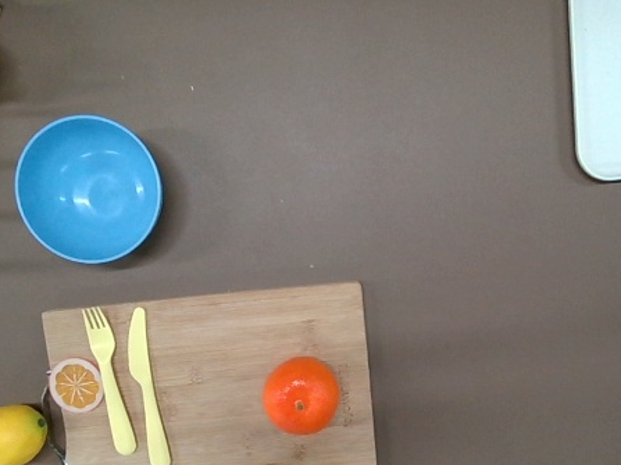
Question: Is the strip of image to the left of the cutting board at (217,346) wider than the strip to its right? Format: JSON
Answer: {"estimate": "no"}

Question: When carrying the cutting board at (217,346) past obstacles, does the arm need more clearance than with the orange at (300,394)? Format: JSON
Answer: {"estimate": "yes"}

